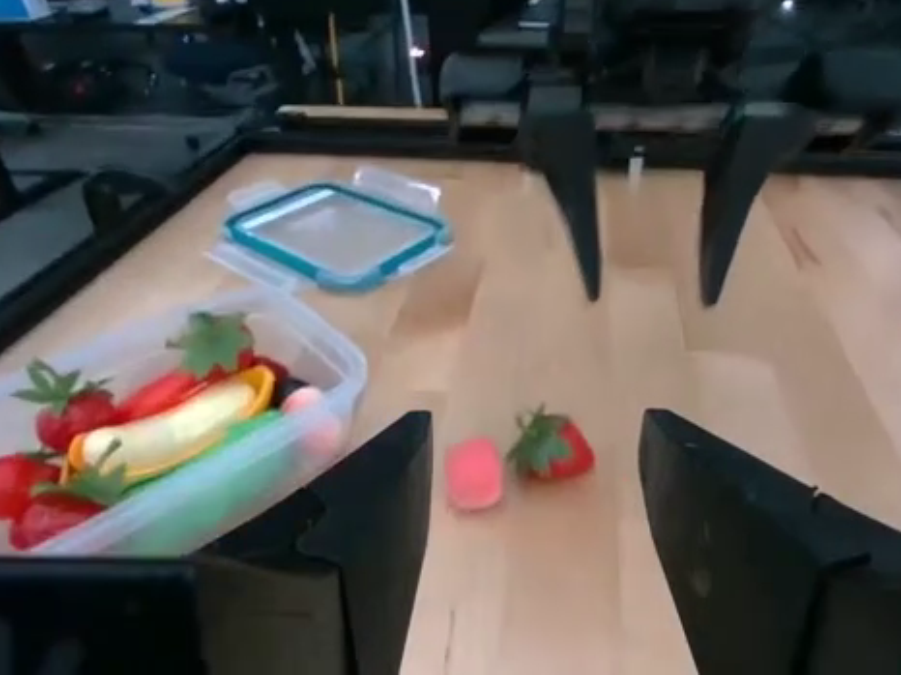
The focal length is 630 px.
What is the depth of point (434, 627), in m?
0.243
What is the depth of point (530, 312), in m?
0.422
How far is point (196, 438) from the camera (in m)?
0.290
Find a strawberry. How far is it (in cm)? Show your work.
Position in the image: (552, 453)
Edges: (521, 438), (594, 458)
Size in pixels = sqrt((594 - 521)^2 + (458 - 438)^2) = 76 px
True size: about 3.5 cm
Depth = focal length * true size / size in pixels = 630 * 3.5 / 76 = 29.0 cm
